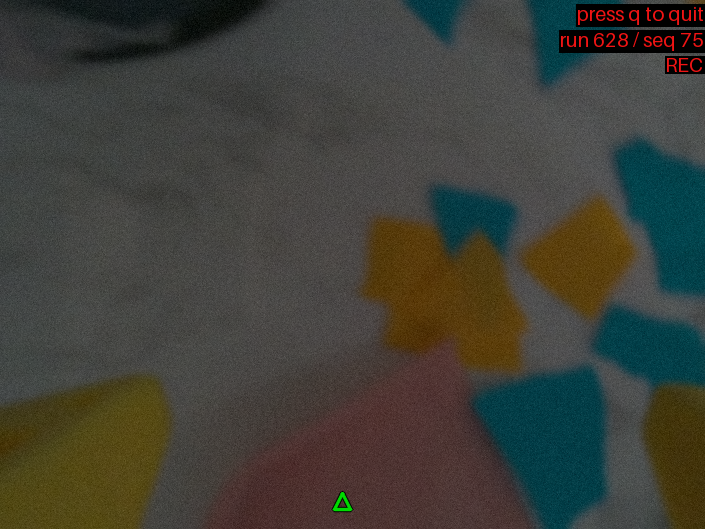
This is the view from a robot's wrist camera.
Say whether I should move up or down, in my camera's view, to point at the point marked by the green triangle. down
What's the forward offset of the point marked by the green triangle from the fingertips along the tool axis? 57mm
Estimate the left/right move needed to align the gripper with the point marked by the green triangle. 27mm to the left
